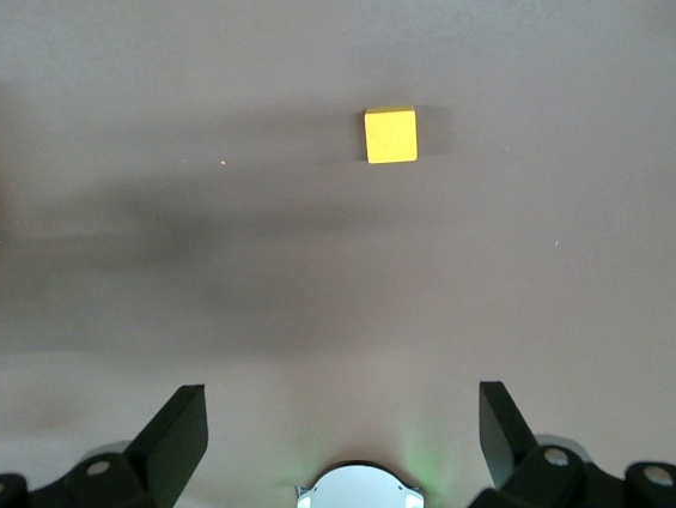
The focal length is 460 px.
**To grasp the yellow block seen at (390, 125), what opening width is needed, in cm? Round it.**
Approx. 5 centimeters

